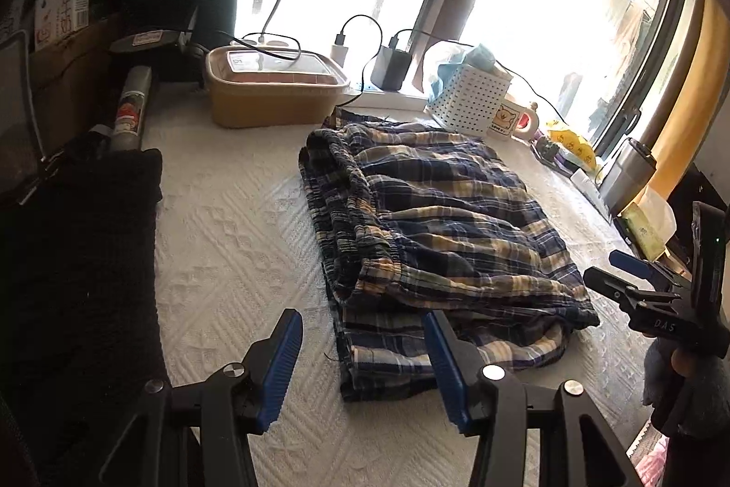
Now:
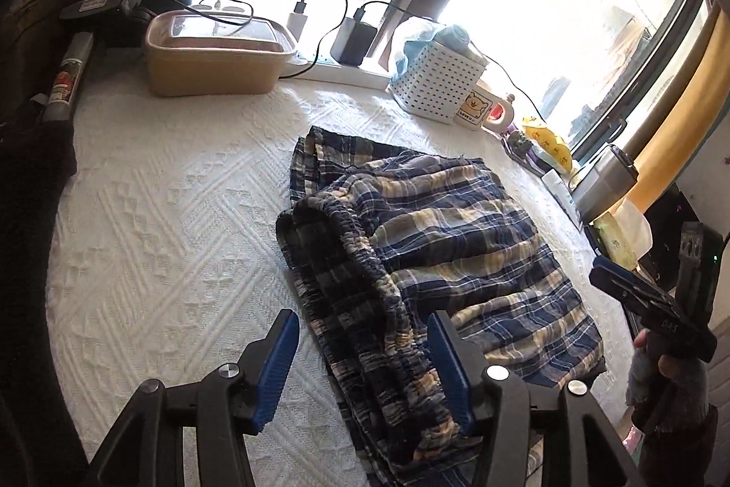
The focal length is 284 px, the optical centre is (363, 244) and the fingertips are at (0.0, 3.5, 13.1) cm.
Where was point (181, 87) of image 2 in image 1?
[246, 119]
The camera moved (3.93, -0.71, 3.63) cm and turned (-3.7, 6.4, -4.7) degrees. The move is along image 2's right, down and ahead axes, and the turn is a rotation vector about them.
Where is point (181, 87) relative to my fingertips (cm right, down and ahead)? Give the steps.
Match in image 1: (246, 119)
Lens distortion: too large to triangulate
Depth by eye ≈ 20.4 cm
Right of the camera ≈ -17.7 cm
Down from the camera ≈ -15.3 cm
Offset = (right, down, depth) - fingertips = (-17.7, -15.3, 20.4) - (0.0, 3.5, 13.1) = (-17.7, -18.8, 7.3) cm
Would closing now pinch that exact spot? no
